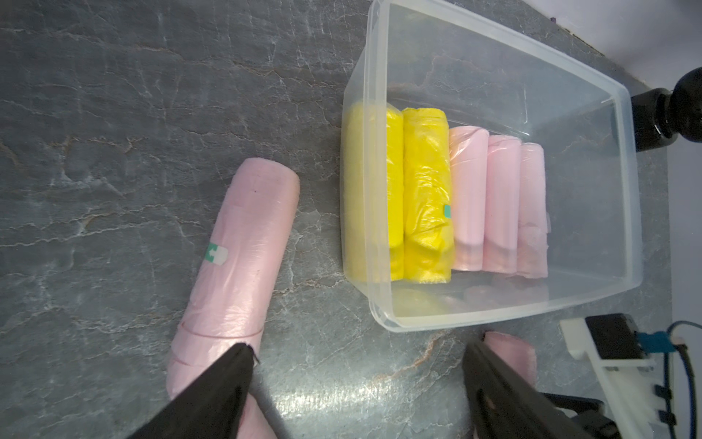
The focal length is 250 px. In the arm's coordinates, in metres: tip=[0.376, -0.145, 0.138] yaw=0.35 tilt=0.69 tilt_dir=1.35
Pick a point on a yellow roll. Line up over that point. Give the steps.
Yellow roll: pixel (427, 167)
Going straight down, the gripper lands at: (293, 293)
Error right in the image ≈ 0.099 m
Error up in the image ≈ 0.099 m
Image right, in the arm's axes = (cos(yaw), sin(yaw)) = (cos(0.35), sin(0.35)) = (0.939, 0.343)
Image up, in the arm's axes = (-sin(yaw), cos(yaw)) = (-0.343, 0.939)
Move = error right × image right + error up × image up = 0.099 × (0.939, 0.343) + 0.099 × (-0.343, 0.939) = (0.059, 0.127) m
Goal = tip + move = (0.376, -0.145) + (0.059, 0.127) = (0.435, -0.018) m
Distance to move = √(0.059² + 0.127²) = 0.140 m
Lined up already (within 0.02 m)? 0.140 ≥ 0.02, so no
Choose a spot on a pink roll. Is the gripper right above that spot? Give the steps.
Pink roll: pixel (466, 138)
Going straight down, the gripper lands at: (293, 293)
Error right in the image ≈ 0.147 m
Error up in the image ≈ 0.131 m
Image right, in the arm's axes = (cos(yaw), sin(yaw)) = (cos(0.35), sin(0.35)) = (0.939, 0.343)
Image up, in the arm's axes = (-sin(yaw), cos(yaw)) = (-0.343, 0.939)
Move = error right × image right + error up × image up = 0.147 × (0.939, 0.343) + 0.131 × (-0.343, 0.939) = (0.093, 0.173) m
Goal = tip + move = (0.376, -0.145) + (0.093, 0.173) = (0.469, 0.028) m
Distance to move = √(0.093² + 0.173²) = 0.196 m
Lined up (within 0.02 m)? 0.196 ≥ 0.02, so no
